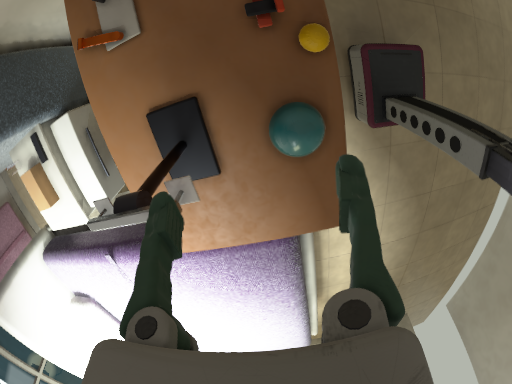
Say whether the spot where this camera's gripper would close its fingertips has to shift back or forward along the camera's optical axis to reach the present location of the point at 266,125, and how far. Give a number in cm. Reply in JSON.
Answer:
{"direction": "forward", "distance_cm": 29.9}

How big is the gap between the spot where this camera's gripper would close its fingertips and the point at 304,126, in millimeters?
297

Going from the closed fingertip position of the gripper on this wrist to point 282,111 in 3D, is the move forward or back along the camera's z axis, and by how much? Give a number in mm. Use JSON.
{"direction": "forward", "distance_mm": 267}

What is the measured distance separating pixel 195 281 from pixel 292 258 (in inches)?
18.81

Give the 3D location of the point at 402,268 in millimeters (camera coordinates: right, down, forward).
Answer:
(1635, 854, 1981)

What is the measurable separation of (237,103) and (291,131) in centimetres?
12.1

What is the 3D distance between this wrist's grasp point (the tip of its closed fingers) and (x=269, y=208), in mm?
413

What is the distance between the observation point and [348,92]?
1.089 meters

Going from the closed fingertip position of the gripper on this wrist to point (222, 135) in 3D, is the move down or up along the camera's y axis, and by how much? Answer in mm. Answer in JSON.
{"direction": "up", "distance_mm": 118}

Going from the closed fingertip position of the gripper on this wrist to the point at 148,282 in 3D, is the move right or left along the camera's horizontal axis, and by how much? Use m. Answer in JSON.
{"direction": "left", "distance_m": 0.043}

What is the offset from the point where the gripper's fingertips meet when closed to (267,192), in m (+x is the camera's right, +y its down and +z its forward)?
(0.029, 0.001, 0.385)

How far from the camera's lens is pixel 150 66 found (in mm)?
360

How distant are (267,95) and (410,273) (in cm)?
272.1

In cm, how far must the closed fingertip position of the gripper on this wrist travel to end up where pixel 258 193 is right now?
38.7

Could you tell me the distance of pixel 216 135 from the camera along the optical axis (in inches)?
17.55

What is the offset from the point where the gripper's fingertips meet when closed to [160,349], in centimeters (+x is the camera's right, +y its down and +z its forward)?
(-2.2, 3.9, -9.4)

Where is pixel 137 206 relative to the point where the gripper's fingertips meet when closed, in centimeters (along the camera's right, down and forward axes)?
(-13.5, 1.7, 9.3)

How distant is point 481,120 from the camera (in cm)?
107.3

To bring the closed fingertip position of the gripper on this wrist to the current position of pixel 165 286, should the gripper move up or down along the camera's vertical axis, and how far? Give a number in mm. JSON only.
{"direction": "down", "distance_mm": 42}

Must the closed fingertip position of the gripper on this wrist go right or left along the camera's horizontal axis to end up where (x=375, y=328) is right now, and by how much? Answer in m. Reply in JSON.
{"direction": "right", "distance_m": 0.032}
